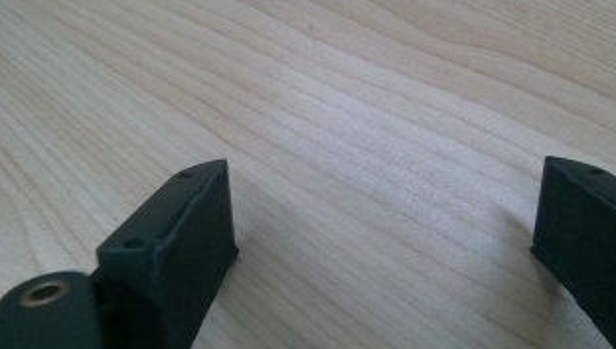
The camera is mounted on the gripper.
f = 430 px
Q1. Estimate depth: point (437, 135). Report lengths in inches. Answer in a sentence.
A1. The camera is separated from point (437, 135) by 4.7 in.

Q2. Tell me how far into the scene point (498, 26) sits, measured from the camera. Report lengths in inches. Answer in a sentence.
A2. Point (498, 26) is at a depth of 5.4 in.

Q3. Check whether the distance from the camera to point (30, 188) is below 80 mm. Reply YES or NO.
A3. NO

